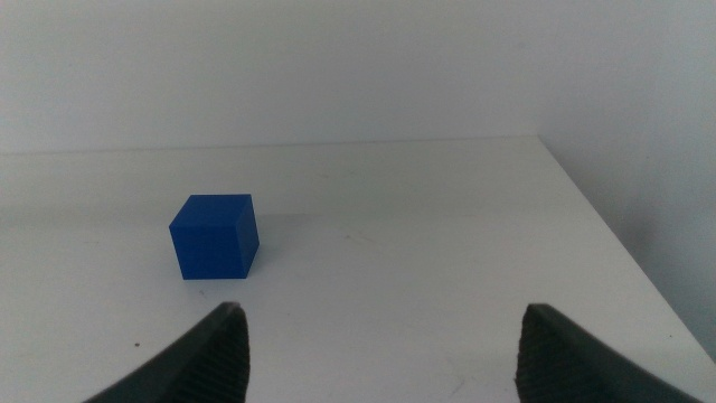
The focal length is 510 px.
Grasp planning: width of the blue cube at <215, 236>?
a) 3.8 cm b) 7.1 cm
b) 7.1 cm
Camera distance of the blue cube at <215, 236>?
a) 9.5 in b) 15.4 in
b) 15.4 in
